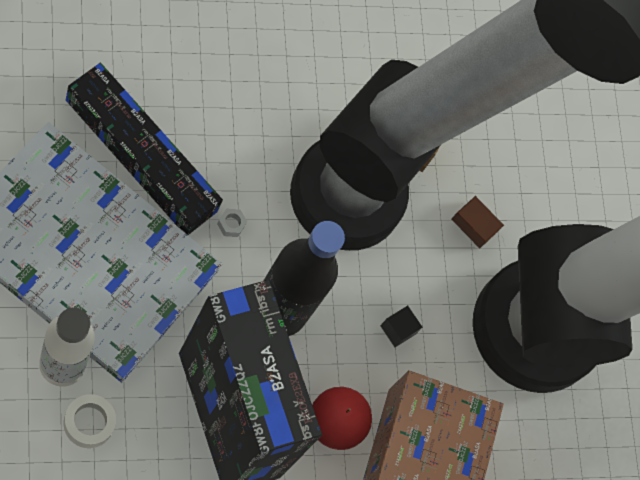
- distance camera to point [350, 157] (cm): 161
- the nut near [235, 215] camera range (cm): 176
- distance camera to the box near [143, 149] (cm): 173
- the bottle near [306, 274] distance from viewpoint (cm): 158
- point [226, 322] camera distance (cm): 152
